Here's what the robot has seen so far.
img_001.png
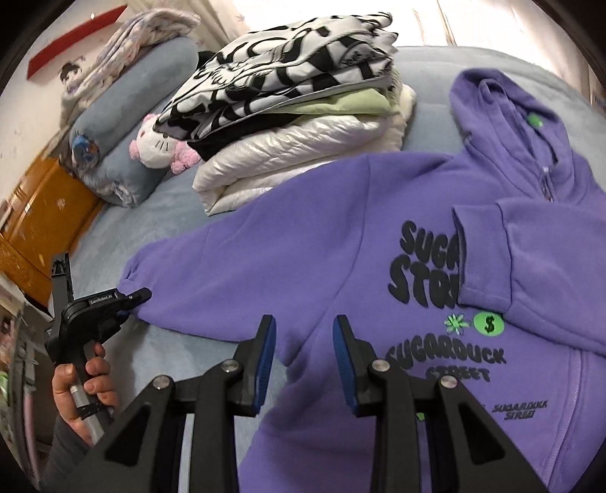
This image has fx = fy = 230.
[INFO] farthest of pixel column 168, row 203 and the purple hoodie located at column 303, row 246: Pixel column 168, row 203.
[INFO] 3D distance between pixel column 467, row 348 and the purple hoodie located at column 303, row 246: 6.4 in.
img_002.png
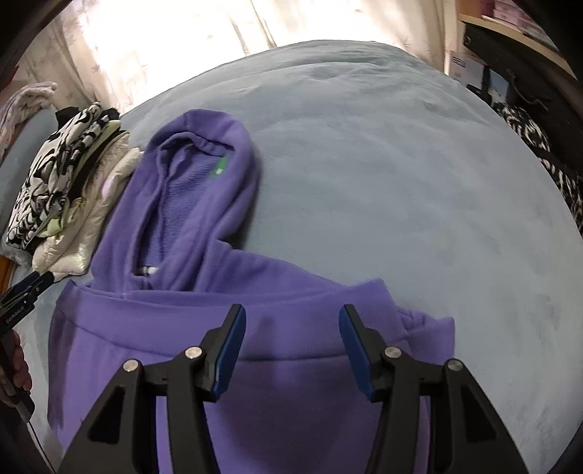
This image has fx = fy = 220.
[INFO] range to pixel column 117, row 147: 11.8 in.
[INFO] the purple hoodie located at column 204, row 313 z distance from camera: 5.7 in.
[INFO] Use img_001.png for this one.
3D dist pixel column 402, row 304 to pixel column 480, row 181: 6.1 in.
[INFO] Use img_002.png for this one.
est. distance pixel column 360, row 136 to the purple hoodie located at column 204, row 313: 10.4 in.
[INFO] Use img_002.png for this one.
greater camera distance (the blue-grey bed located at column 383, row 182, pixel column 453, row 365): The blue-grey bed located at column 383, row 182.
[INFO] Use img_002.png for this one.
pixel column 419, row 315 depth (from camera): 5.2 in.
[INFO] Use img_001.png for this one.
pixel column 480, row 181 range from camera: 6.8 in.
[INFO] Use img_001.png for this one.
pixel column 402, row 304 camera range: 6.0 in.
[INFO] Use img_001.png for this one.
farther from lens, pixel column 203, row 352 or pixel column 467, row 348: Pixel column 203, row 352.
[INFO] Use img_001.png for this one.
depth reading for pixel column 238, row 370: 2.8 in.
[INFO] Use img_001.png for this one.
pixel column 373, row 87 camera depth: 6.4 in.
